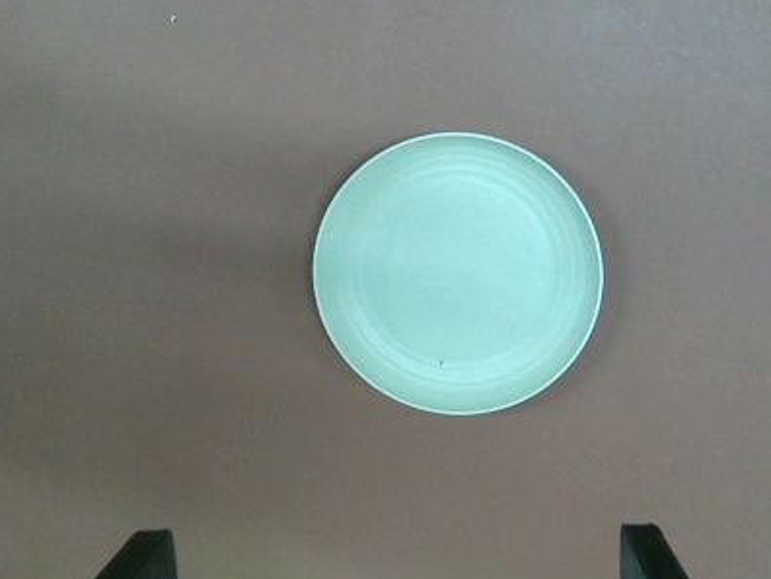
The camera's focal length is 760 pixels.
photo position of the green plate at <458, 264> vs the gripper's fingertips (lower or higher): higher
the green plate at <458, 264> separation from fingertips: 44 centimeters
